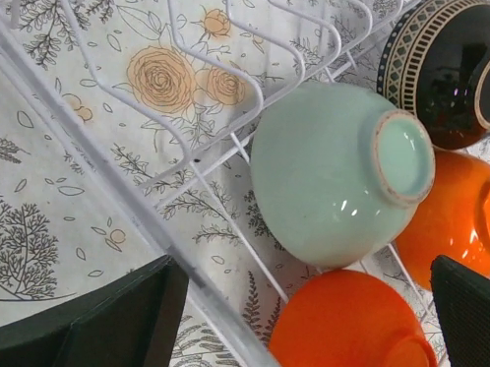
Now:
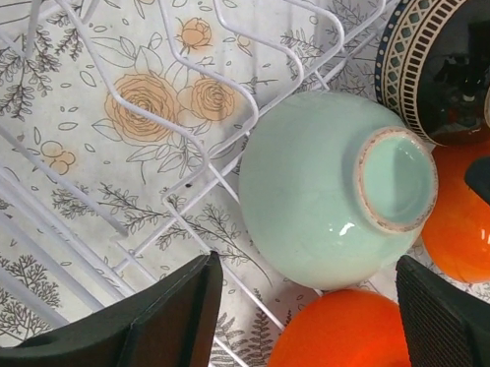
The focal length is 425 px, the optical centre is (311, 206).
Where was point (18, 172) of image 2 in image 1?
[33, 118]
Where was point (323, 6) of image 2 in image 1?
[327, 21]
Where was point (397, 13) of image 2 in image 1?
[399, 24]
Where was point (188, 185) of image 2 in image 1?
[196, 160]
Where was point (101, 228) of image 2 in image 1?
[109, 189]
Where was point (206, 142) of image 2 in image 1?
[216, 122]
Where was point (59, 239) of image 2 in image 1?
[66, 192]
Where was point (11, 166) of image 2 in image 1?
[27, 111]
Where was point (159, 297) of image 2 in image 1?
on the gripper
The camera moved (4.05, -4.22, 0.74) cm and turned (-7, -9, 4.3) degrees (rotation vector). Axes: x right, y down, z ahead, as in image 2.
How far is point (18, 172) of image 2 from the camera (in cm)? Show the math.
Match in image 1: (33, 118)
Lens distortion: small
With the camera's turn undone = (33, 118) rotated by (7, 9, -4.3) degrees = (107, 90)
Parallax in x = 107 - 18 = 89 px
Pixels from centre = 107 - 311 = -204 px
Depth = (focal length * move right - pixels from centre * move ahead) / parallax = (425 * 4.05 - (-204) * 0.74) / 89 = (1721.25 - (-150.96)) / 89 = 1872.21 / 89 = 21.0 cm
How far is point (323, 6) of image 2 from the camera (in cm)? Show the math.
Match in image 1: (327, 21)
Lens distortion: small
With the camera's turn undone = (327, 21) rotated by (7, 9, -4.3) degrees = (381, -52)
Parallax in x = 381 - 323 = 58 px
Pixels from centre = 381 - 311 = 70 px
Depth = (focal length * move right - pixels from centre * move ahead) / parallax = (425 * 4.05 - 70 * 0.74) / 58 = (1721.25 - 51.8) / 58 = 1669.45 / 58 = 28.8 cm
